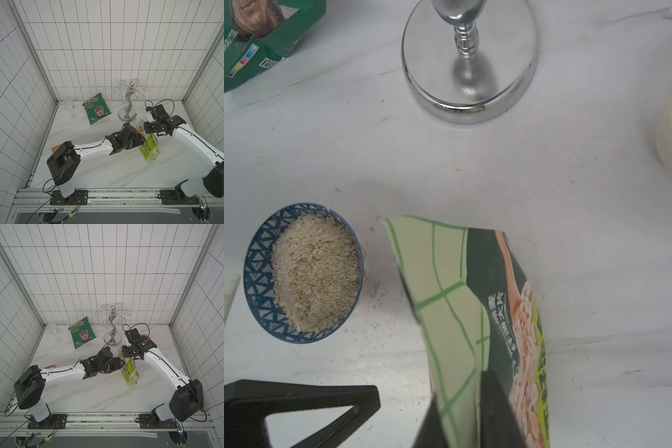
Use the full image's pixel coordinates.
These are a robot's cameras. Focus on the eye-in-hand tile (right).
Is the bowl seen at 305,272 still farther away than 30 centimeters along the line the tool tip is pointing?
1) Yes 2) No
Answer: 2
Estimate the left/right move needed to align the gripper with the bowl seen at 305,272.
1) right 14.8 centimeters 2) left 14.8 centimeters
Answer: 2
